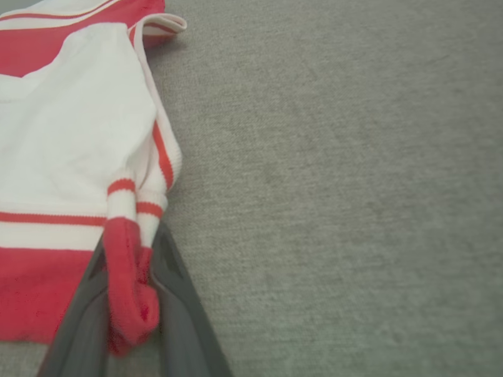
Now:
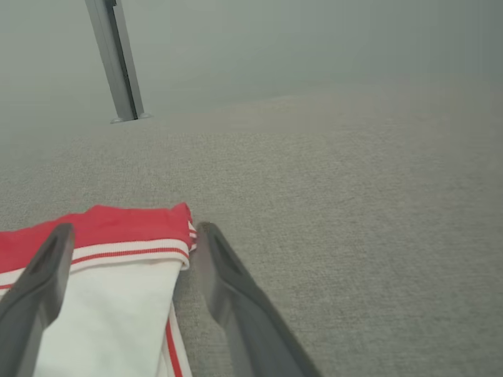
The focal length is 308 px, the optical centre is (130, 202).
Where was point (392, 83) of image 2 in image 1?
out of view
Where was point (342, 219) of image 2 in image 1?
[437, 87]
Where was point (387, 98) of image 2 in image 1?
out of view
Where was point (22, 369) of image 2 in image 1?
on the gripper
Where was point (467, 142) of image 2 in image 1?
out of view
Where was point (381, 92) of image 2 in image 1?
out of view
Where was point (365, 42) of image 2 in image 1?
out of view
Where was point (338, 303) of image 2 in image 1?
[460, 229]
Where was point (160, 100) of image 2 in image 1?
out of view
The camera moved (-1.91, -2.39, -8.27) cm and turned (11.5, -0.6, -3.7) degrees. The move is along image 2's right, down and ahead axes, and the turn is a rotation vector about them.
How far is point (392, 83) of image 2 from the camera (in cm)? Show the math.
Same point in image 1: out of view, so can't triangulate
Depth ≈ 33.5 cm
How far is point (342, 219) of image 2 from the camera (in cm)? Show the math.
Same point in image 1: (437, 87)
Lens distortion: too large to triangulate
Depth ≈ 19.8 cm
